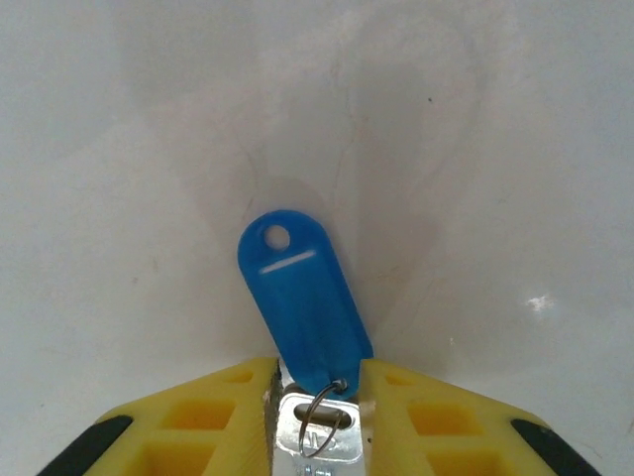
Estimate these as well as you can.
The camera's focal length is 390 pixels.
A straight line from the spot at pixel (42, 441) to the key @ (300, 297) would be 3.6 inches long.
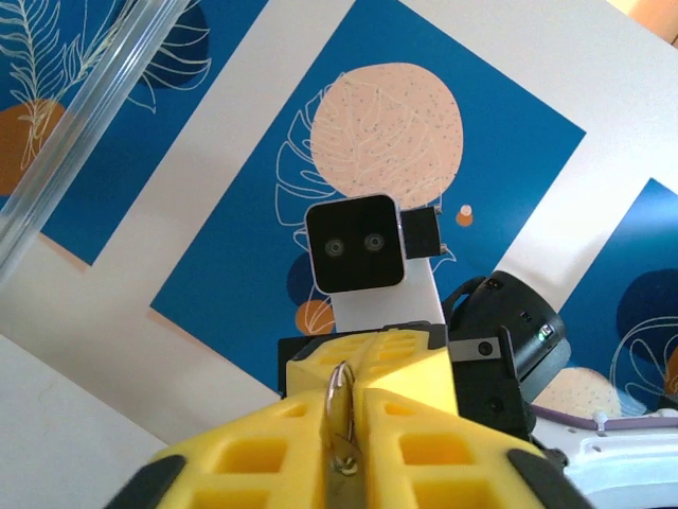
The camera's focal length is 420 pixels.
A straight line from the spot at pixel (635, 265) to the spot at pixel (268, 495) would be 30.0 inches long.
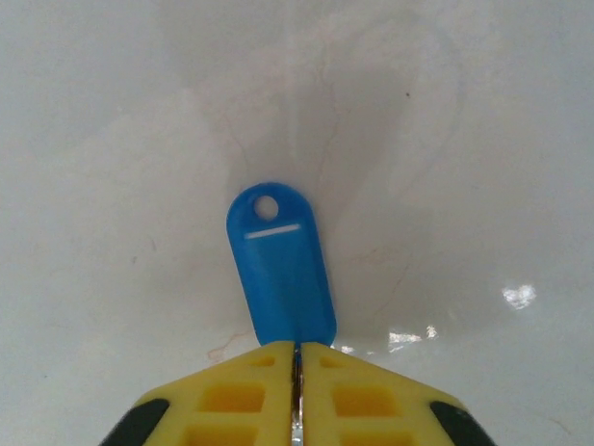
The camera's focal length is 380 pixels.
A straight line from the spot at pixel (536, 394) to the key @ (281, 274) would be 2.9 inches long.
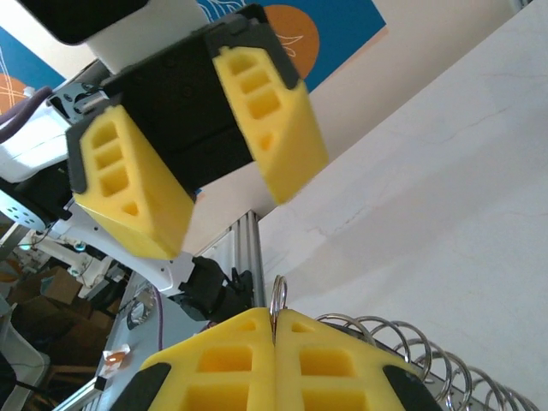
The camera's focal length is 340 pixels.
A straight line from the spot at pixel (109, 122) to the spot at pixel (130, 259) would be 15.3 inches long.
